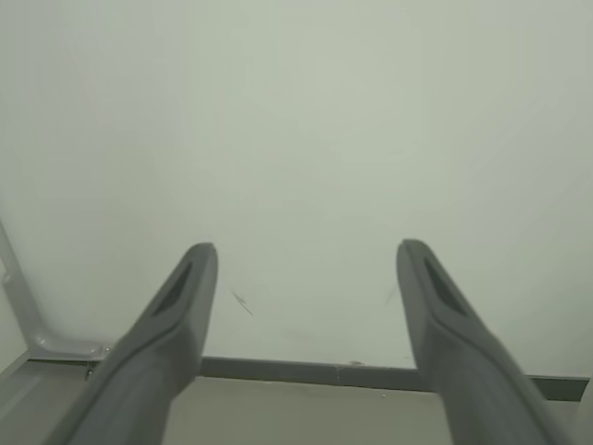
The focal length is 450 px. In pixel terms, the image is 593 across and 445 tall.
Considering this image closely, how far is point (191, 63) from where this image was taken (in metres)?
0.701

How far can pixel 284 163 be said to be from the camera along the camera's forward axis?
722mm

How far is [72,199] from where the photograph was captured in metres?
0.859

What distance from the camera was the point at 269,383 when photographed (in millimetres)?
898

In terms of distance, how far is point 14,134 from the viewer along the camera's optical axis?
83.9 cm

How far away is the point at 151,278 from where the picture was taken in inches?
34.62

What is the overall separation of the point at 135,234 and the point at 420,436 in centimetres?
62.4

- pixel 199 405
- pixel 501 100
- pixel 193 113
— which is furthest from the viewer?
pixel 199 405

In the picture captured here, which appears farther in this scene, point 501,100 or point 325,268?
point 325,268

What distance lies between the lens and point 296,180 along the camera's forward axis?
72.8 centimetres

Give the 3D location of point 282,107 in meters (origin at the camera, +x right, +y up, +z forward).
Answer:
(-0.020, 0.166, 0.690)

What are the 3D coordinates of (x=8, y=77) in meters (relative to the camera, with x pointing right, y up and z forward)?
(-0.496, 0.250, 0.798)

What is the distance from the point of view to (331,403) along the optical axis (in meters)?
0.829

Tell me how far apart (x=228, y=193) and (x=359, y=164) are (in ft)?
0.730

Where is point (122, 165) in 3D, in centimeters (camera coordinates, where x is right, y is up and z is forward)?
(-30.2, 9.8, 80.2)

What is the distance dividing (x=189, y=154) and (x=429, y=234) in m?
0.401

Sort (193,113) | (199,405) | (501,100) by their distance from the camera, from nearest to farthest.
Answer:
1. (501,100)
2. (193,113)
3. (199,405)

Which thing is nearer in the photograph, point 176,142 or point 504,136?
point 504,136

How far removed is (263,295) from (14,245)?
558 millimetres

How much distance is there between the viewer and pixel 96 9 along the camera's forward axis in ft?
2.329

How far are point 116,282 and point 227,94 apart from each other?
1.506ft

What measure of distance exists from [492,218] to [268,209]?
34.1 cm

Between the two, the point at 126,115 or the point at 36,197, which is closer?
the point at 126,115
